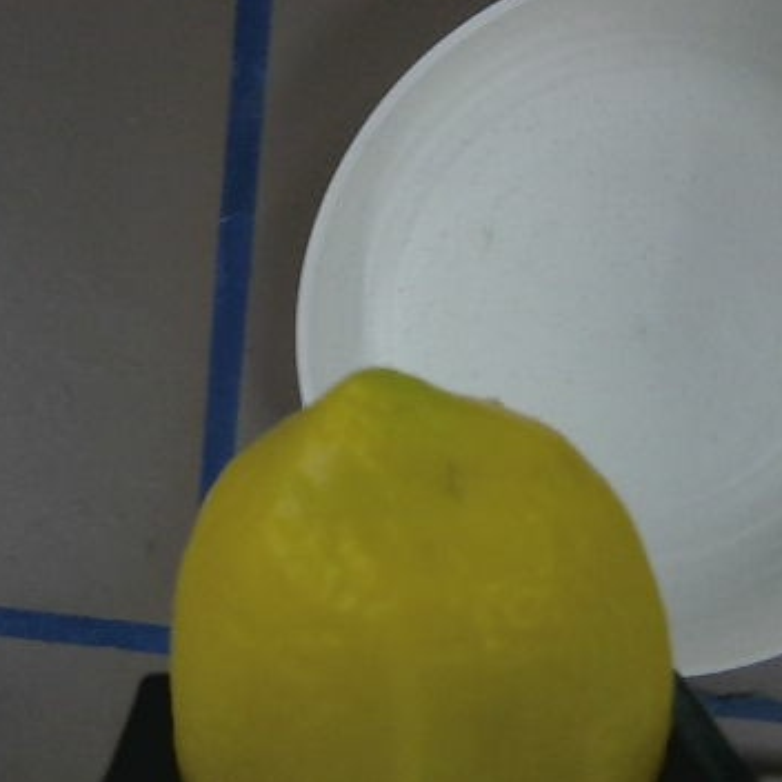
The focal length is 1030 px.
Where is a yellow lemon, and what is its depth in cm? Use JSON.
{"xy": [423, 669], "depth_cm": 12.4}
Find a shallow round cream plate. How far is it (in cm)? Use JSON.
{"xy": [685, 209], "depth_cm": 29.2}
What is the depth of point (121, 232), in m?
0.299
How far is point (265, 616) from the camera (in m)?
0.131
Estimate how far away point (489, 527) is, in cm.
13.2
